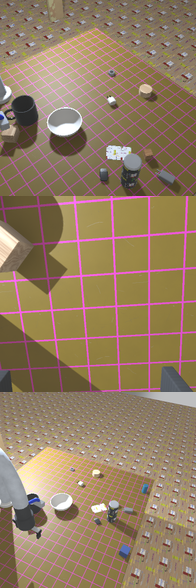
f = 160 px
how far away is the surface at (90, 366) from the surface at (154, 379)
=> 10.6cm
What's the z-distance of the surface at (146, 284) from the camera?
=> 23.0cm
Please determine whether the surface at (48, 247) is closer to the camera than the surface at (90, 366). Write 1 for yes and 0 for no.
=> 1
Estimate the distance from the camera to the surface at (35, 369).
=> 25.4cm
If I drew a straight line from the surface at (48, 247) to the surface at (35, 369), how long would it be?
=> 19.4cm
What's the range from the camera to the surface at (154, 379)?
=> 26.1cm
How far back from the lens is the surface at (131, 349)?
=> 25.0cm
